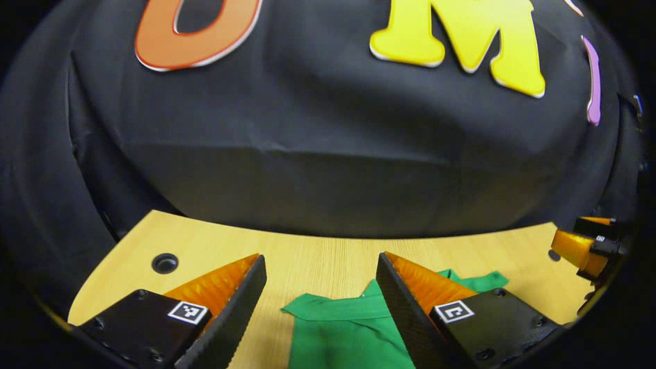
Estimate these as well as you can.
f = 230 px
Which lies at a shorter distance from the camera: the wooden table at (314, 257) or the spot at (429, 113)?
the spot at (429, 113)
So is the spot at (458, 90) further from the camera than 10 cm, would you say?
yes
